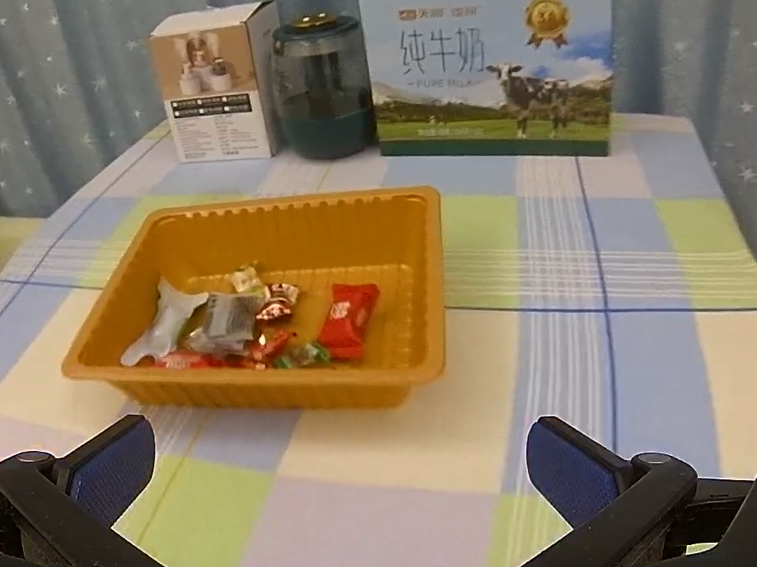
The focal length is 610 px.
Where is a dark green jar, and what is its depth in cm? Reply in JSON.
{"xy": [322, 76], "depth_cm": 67.4}
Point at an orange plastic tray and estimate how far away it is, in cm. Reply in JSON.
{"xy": [381, 238], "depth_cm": 52.4}
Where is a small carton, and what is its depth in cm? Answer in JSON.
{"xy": [209, 54], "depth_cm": 68.6}
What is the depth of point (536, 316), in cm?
46.6
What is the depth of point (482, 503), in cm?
34.6
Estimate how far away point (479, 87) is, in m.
0.634
